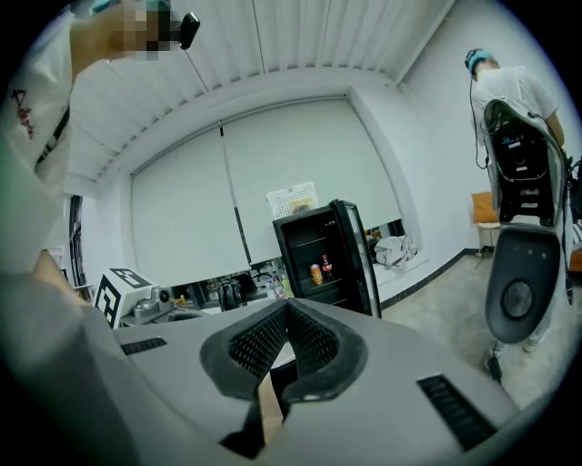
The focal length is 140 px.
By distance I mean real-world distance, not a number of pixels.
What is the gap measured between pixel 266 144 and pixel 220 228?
107.2 cm

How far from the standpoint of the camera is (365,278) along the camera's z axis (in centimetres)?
68.1

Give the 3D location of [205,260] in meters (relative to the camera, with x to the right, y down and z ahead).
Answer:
(-0.879, 0.348, 1.349)

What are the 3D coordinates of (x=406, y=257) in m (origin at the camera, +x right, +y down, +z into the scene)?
(1.125, 0.271, 1.059)

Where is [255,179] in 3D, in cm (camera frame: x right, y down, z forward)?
(-33.1, -51.7, 139.6)

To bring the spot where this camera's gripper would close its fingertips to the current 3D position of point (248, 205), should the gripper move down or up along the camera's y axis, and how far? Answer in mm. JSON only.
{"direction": "up", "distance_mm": 294}

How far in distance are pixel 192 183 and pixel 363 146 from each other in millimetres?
2090

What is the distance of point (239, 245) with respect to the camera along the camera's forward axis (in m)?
1.356

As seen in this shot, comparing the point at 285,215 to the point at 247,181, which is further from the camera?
the point at 247,181

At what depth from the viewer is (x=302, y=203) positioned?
85.3cm

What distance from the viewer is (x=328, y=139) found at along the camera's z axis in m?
1.407

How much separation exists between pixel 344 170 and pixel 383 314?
1.511 meters

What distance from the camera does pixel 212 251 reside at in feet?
4.449

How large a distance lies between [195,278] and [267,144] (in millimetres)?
1712

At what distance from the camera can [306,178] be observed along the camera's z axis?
138.2 cm

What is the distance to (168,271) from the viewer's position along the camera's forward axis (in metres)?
1.343

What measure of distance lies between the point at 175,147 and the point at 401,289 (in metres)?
3.235

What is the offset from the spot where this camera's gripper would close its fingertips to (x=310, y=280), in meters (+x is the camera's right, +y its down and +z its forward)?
(0.163, 0.298, 0.781)

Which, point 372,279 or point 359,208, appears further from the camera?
point 359,208

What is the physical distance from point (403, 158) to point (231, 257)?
2.149 m

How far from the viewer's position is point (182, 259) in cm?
135.3

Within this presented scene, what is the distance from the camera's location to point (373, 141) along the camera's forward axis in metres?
1.387

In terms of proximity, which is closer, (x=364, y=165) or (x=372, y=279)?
(x=372, y=279)

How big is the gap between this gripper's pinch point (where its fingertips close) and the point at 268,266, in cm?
138.6

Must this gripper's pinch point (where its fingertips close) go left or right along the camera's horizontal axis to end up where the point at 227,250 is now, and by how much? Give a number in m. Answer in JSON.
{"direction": "left", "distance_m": 0.609}
